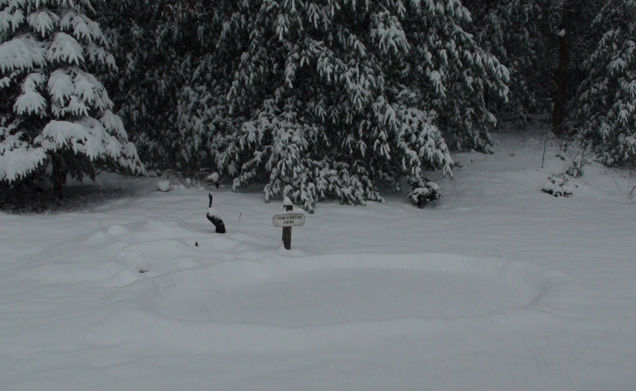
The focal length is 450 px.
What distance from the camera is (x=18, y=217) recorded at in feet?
21.0

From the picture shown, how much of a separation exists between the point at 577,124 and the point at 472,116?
13.2ft

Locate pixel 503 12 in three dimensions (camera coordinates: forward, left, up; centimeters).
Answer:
(1341, -555, 546)

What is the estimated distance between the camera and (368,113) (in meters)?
8.28

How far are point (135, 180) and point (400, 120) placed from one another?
6.48 metres

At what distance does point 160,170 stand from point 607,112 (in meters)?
11.8

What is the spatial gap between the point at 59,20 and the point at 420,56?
6277 mm

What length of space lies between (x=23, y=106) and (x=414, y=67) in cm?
689

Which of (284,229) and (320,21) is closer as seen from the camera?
(284,229)

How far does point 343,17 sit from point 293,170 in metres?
3.05

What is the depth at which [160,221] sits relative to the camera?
20.8 feet

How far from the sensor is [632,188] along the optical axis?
32.5 feet

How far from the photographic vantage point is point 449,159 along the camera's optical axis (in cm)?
830

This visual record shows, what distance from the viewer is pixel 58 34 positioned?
275 inches

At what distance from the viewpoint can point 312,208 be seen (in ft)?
25.9

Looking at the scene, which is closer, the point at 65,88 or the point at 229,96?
the point at 65,88

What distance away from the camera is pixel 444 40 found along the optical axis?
876cm

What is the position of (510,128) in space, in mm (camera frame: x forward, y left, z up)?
(16797, -7195, 2518)

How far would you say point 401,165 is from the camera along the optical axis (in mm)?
8828

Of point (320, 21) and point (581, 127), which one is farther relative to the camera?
point (581, 127)

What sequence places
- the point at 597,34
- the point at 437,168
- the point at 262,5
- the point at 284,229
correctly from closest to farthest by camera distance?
the point at 284,229, the point at 262,5, the point at 437,168, the point at 597,34

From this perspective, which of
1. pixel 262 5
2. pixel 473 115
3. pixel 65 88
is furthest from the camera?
pixel 473 115

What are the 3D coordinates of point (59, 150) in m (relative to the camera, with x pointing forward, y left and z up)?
(7.11, 4.09, 0.71)
